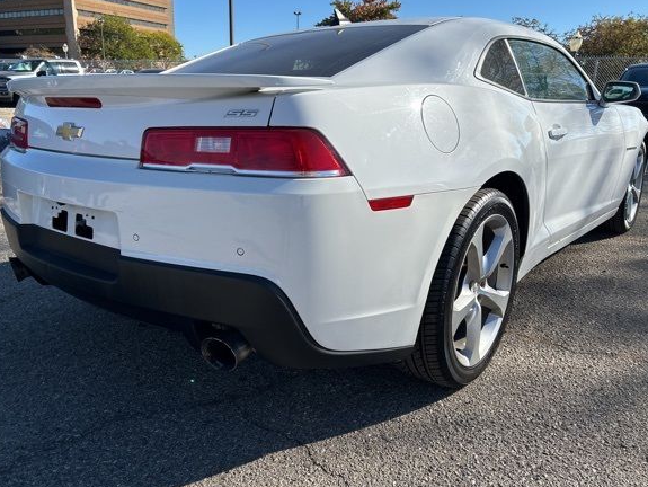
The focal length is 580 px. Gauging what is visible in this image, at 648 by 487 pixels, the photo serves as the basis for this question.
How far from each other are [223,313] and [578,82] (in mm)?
2894

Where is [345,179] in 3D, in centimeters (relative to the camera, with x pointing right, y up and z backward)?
(7, 19, -177)

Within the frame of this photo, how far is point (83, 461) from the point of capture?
1.99 meters

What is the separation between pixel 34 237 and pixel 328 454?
1.44 m

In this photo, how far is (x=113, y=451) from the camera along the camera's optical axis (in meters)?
2.05

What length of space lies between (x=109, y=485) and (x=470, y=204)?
1607 mm

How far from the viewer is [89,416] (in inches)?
88.5

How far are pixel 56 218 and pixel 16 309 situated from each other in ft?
4.51

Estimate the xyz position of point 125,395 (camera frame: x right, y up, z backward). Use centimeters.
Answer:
(-83, -63, -241)

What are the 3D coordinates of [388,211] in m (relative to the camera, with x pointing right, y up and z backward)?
(0.21, 0.10, -1.87)

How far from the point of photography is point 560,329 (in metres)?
3.04

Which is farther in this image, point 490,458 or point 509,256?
point 509,256

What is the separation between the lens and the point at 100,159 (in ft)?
6.67

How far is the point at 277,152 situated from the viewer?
173 centimetres

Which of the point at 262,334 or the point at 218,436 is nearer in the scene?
the point at 262,334

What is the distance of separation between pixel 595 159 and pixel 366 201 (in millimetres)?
2328

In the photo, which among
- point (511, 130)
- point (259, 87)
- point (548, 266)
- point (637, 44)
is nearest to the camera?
point (259, 87)

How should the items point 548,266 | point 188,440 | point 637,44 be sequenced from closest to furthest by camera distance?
point 188,440, point 548,266, point 637,44

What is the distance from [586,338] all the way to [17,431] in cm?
260

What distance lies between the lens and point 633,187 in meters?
4.84

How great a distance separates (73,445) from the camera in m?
2.07

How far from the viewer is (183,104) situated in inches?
74.1

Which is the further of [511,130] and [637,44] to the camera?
[637,44]
